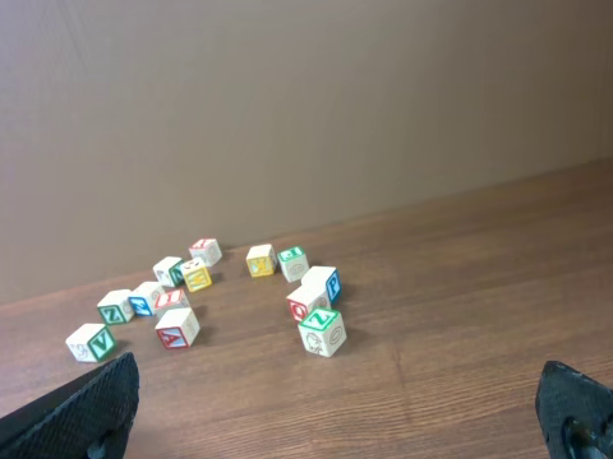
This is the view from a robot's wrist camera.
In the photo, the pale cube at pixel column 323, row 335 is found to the left of the gripper.
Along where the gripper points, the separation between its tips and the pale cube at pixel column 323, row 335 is 8.9 in.
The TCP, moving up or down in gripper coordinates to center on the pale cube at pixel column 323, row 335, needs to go 6.7 in down.
